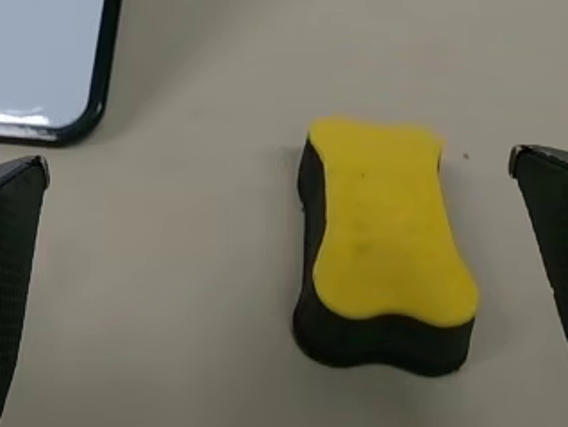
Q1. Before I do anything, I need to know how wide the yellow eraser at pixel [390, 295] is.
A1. about 1.5 inches

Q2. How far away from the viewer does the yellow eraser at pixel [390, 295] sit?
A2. about 6.4 inches

